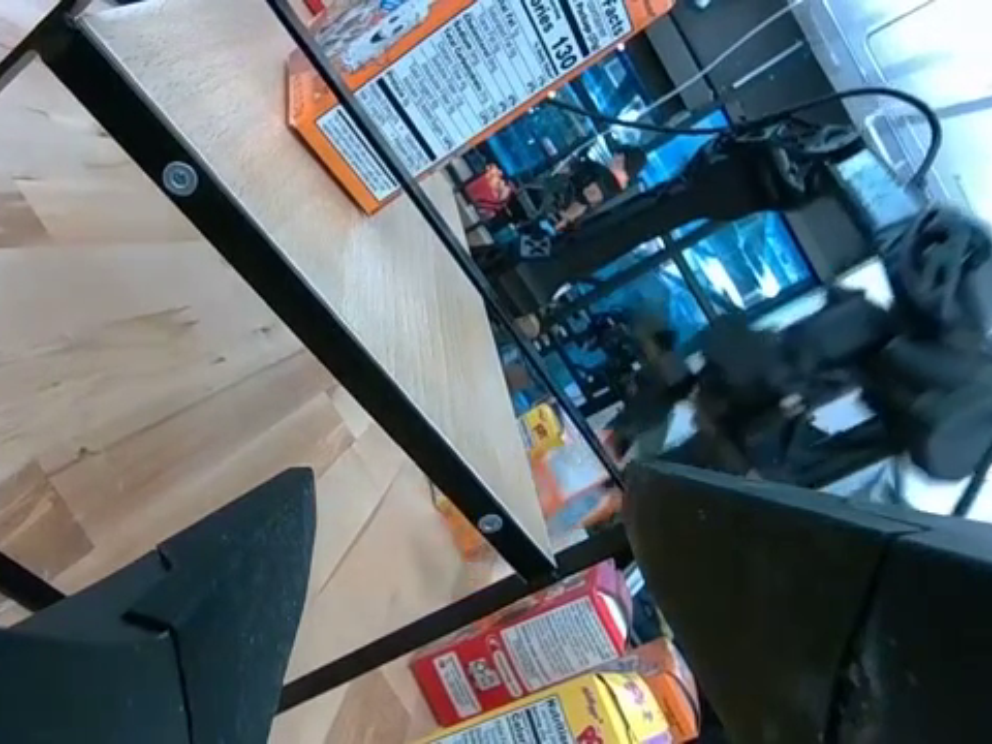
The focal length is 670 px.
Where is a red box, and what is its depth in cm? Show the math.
Position in the image: (556, 633)
Opposite edges: (425, 694), (630, 601)
Size in the image = sqrt((630 - 425)**2 + (694 - 601)**2) = 225 px
Real size ~ 13.0 cm
Distance = focal length * real size / size in the image = 670 * 13.0 / 225 = 38.7 cm
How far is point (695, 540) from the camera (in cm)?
8.1
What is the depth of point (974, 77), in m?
1.91
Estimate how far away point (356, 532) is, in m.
0.43
